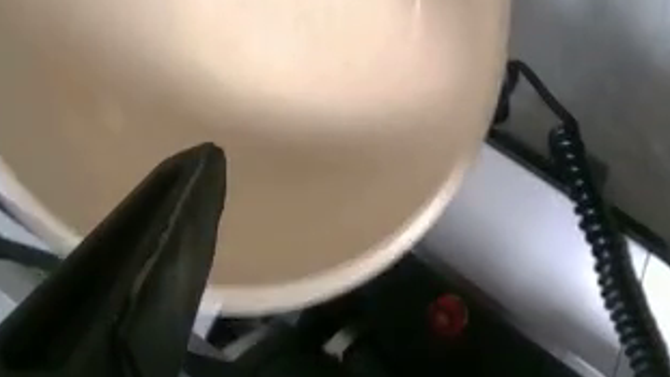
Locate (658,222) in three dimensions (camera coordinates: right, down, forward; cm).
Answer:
(30.3, 3.3, 62.9)

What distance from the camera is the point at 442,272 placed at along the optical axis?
19.90 inches

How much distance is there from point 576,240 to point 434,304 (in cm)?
11.3

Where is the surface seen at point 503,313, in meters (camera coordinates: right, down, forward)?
(0.118, 0.088, 0.487)

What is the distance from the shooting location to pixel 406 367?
1.706 feet

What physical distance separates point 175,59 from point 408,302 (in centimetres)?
33.4

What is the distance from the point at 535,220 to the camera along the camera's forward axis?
46.3cm

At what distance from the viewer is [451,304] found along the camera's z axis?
1.628 ft

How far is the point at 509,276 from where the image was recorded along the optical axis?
18.91 inches

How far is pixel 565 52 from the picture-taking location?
0.659 meters

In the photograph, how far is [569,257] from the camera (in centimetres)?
45.3

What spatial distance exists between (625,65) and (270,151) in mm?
516

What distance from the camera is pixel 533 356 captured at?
483 millimetres

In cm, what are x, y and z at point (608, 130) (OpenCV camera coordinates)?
(26.1, -5.5, 64.6)

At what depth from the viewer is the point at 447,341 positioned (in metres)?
0.501
